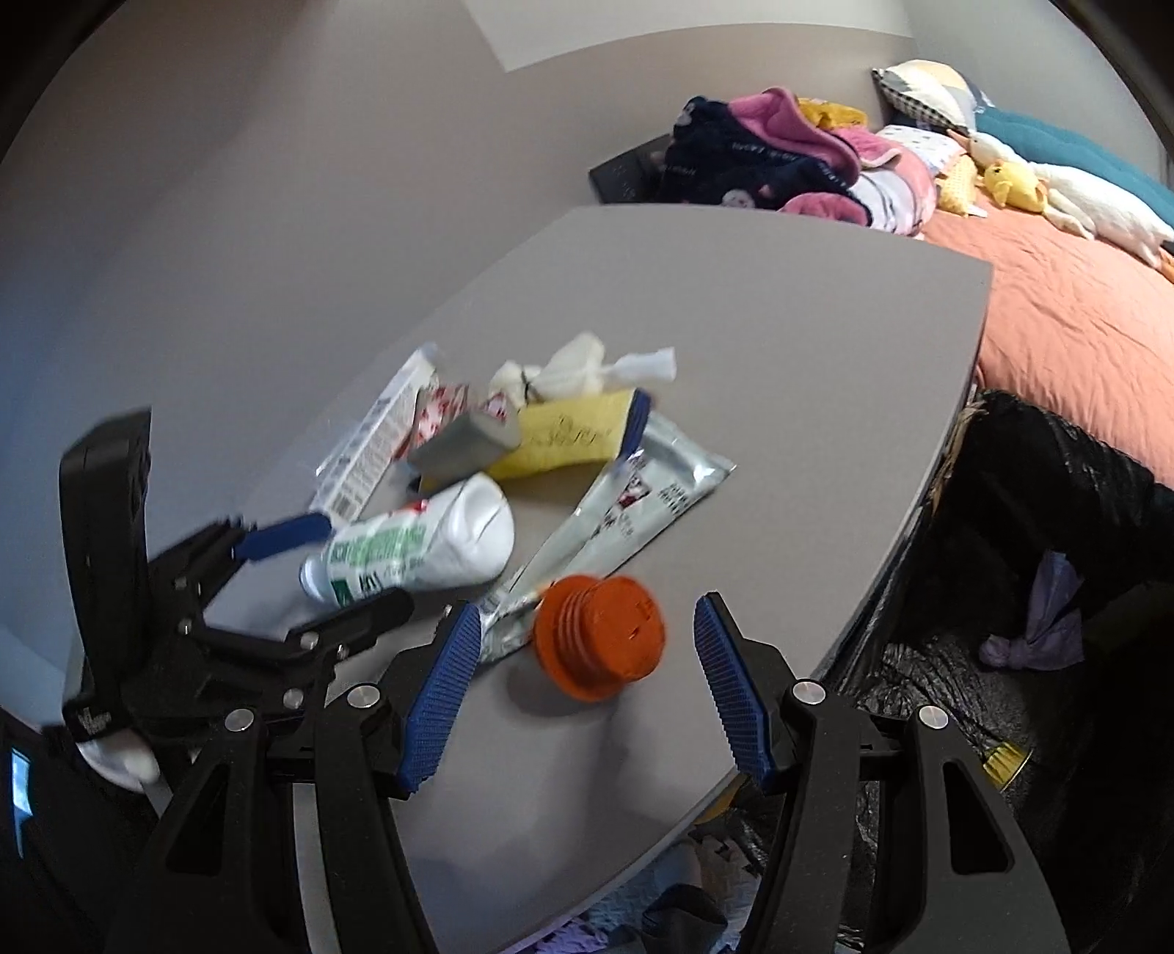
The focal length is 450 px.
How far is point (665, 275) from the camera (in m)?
0.32
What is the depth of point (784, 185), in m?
0.40
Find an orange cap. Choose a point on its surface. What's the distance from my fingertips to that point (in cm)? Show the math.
Where the fingertips would meet: pixel (592, 618), depth: about 12.9 cm
Orange cap: pixel (596, 630), depth: about 13.2 cm
Forward = object depth - fingertip depth = 13.2 - 12.9 = 0.3 cm
Right of the fingertips: about 0.1 cm
Down from the fingertips: about 0.5 cm
Distance = sqrt(forward^2 + right^2 + down^2) = sqrt(0.3^2 + 0.1^2 + 0.5^2) = 0.6 cm
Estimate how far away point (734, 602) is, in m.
0.16
